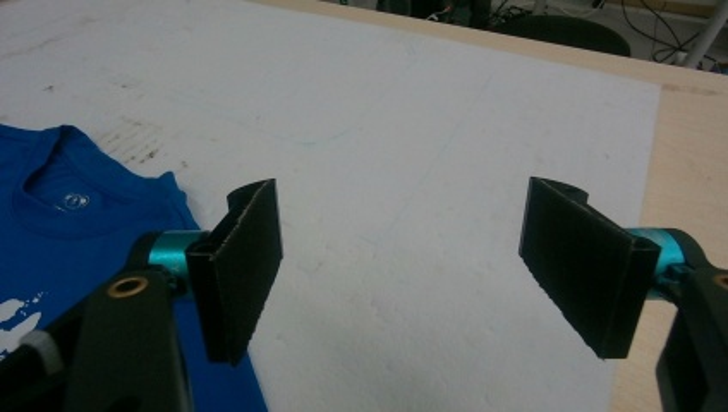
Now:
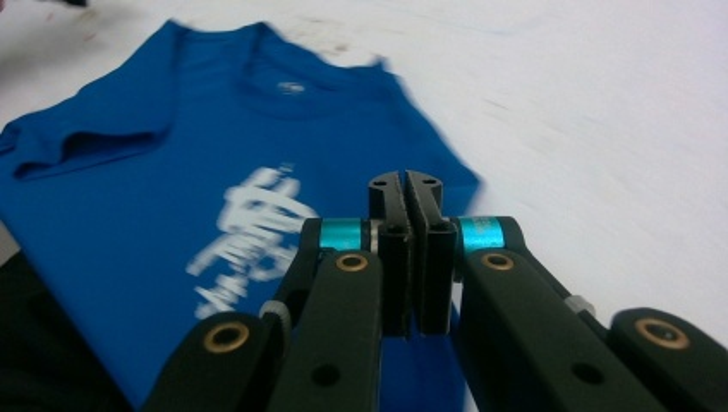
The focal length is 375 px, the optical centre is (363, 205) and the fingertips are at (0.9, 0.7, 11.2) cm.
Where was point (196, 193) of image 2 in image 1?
out of view
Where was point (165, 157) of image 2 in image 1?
out of view
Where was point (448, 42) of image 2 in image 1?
[257, 151]
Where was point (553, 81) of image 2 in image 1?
[342, 197]
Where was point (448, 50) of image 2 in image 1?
[254, 160]
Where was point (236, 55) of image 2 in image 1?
[31, 160]
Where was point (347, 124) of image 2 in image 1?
[121, 245]
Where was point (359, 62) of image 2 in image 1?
[162, 171]
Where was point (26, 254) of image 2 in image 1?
out of view
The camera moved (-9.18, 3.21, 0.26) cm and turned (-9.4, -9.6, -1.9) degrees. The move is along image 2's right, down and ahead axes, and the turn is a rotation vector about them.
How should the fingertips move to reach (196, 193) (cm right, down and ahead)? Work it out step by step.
In image 1: out of view, so can't triangulate
Depth ≈ 22.7 cm
Right of the camera = (x - centre x) × depth / focal length = (196 - 363) × 22.7 / 375 = -10.1 cm
Down from the camera = (y - centre y) × depth / focal length = (193 - 205) × 22.7 / 375 = -0.7 cm
From the fingertips = (right, down, depth) - fingertips = (-10.1, -0.7, 22.7) - (0.9, 0.7, 11.2) = (-11.0, -1.4, 11.5) cm
Would closing now pinch that exact spot? no
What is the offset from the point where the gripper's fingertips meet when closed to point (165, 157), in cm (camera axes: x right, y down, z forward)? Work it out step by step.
In image 1: out of view, so can't triangulate
Depth ≈ 25.1 cm
Right of the camera ≈ -13.4 cm
Down from the camera ≈ -3.3 cm
From the fingertips = (right, down, depth) - fingertips = (-13.4, -3.3, 25.1) - (0.9, 0.7, 11.2) = (-14.3, -4.0, 13.9) cm
Would closing now pinch that exact spot? no
